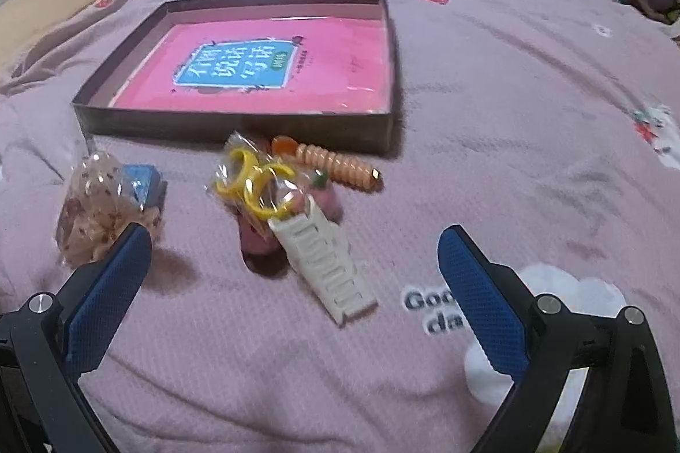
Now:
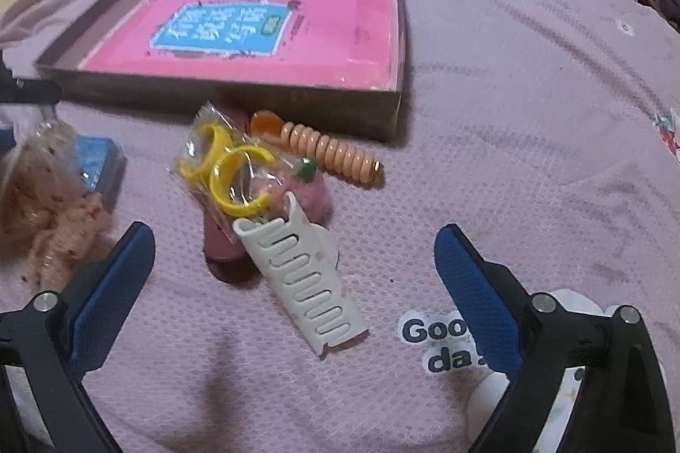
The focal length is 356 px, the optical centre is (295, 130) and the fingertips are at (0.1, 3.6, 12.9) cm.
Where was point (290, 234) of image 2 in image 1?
[312, 225]
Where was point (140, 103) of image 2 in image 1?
[172, 134]
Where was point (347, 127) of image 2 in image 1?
[349, 144]
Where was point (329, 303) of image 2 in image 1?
[345, 279]
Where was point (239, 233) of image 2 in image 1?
[272, 228]
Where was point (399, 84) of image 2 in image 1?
[391, 106]
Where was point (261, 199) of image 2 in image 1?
[286, 204]
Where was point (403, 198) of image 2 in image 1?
[398, 198]
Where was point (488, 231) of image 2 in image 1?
[469, 220]
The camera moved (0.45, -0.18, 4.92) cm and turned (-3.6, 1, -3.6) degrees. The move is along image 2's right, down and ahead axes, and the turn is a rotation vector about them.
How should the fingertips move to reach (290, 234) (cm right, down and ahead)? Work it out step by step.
Same point in image 1: (312, 225)
Lens distortion: small
With the camera's turn undone = (312, 225) rotated by (3.6, -1, 3.6) degrees = (300, 202)
Shift in y = 202 - 234 = -32 px
Pixels from centre = 202 - 130 = 72 px
Depth = (focal length · move down - pixels from centre · move ahead) / shift = (356 · (-0.18) - 72 · 4.92) / (-32) = (-64.08 - 354.24) / (-32) = -418.32 / (-32) = 13.1 cm
Right of the camera ≈ -0.2 cm
Down from the camera ≈ 4.0 cm
Offset = (right, down, depth) - fingertips = (-0.2, 4.0, 13.1) - (0.1, 3.6, 12.9) = (-0.3, 0.4, 0.2) cm
Would the fingertips close on that exact spot? yes
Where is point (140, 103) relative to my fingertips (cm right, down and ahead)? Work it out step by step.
Same point in image 1: (172, 134)
Lens distortion: too large to triangulate
Depth ≈ 24.2 cm
Right of the camera ≈ -11.3 cm
Down from the camera ≈ -2.0 cm
Offset = (right, down, depth) - fingertips = (-11.3, -2.0, 24.2) - (0.1, 3.6, 12.9) = (-11.4, -5.6, 11.3) cm
Would the fingertips close on that exact spot? no
